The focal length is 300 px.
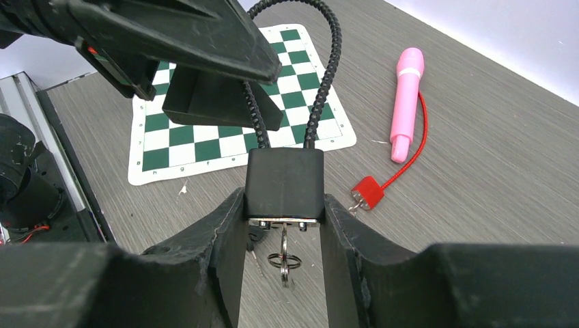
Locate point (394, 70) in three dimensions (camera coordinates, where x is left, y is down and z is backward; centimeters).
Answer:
(-19.3, -17.6, -54.6)

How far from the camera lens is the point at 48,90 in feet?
1.650

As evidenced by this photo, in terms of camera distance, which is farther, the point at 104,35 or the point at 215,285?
the point at 104,35

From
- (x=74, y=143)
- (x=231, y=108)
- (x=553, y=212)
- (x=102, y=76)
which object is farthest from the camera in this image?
(x=102, y=76)

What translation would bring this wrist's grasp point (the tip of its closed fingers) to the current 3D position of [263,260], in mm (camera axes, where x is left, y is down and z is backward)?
(30, 95, -198)

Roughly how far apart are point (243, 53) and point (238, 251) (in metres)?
0.081

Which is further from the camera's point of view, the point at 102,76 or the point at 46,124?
the point at 102,76

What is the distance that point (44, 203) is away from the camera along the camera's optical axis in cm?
34.6

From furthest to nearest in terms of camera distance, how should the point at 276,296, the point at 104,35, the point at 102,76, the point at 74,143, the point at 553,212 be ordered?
the point at 102,76 → the point at 74,143 → the point at 553,212 → the point at 276,296 → the point at 104,35

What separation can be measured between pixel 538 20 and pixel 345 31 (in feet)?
1.092

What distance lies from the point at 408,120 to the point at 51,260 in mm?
456

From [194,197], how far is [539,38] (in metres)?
0.633

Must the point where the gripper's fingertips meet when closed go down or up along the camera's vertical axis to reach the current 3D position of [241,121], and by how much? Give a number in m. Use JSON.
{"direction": "up", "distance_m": 0.044}

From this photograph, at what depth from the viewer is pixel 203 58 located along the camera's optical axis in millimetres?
123

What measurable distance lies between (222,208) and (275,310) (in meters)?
0.247

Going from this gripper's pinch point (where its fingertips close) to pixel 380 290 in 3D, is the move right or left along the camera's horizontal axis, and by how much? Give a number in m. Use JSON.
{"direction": "right", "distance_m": 0.019}

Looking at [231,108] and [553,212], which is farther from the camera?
[553,212]

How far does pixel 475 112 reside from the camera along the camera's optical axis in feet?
1.604

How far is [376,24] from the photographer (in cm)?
63.1

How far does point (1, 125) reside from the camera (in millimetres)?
288

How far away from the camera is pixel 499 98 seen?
509 millimetres

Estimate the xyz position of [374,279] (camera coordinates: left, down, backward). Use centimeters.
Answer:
(-1.5, 2.0, -5.2)

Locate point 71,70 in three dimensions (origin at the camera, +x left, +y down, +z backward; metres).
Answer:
(0.429, -0.185, -0.570)

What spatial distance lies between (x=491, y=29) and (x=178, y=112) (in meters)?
0.633

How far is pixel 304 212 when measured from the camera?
121 millimetres

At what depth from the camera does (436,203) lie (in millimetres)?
393

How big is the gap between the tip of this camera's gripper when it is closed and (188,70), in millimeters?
111
